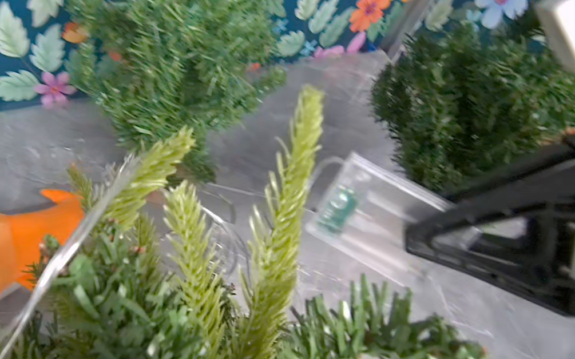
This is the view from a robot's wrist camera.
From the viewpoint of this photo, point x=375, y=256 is 25.4 centimetres away.
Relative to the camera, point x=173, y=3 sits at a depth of 32.2 centimetres.
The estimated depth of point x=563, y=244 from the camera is 21.2 centimetres.
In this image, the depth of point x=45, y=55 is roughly 53.0 centimetres.
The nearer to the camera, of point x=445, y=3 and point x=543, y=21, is point x=543, y=21.
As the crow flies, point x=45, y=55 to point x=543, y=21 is 57.4 centimetres.
